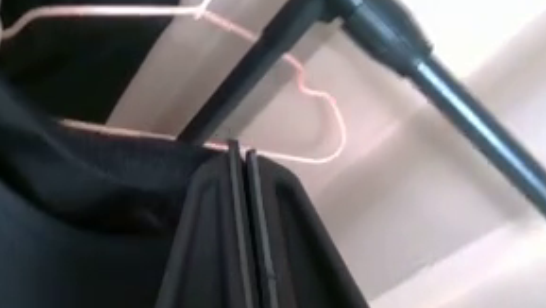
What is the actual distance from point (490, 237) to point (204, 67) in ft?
1.16

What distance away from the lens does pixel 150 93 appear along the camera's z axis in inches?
29.07

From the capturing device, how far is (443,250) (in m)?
0.65

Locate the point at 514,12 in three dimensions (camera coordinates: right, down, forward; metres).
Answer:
(0.213, -0.125, 0.589)

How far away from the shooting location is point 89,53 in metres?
0.60

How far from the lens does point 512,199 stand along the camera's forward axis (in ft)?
1.98

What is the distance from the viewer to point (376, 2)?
1.208 feet

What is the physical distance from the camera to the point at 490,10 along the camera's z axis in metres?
0.59

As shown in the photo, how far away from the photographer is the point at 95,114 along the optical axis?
0.69 meters

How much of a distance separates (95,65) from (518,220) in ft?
1.44

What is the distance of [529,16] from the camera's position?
0.59 meters

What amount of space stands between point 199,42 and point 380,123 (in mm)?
218

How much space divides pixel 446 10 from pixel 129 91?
36.5 centimetres

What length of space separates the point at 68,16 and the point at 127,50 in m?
0.09

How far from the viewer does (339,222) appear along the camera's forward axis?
733 millimetres

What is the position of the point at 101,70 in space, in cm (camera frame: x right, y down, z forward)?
(-17.9, -8.6, 62.7)

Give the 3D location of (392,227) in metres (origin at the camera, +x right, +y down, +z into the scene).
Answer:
(0.127, 0.082, 0.685)
